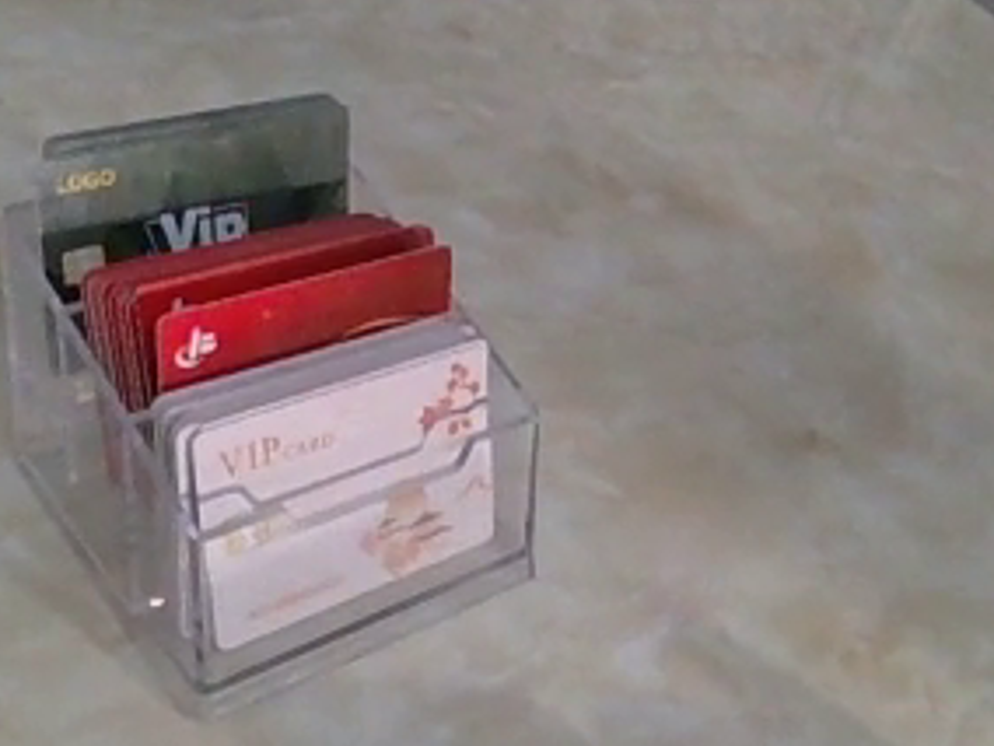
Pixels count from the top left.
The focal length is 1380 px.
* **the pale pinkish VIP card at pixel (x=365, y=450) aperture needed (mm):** 51
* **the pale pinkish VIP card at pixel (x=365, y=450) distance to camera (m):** 0.33
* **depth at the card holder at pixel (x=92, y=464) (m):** 0.32
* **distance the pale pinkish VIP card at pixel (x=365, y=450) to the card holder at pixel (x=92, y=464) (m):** 0.06
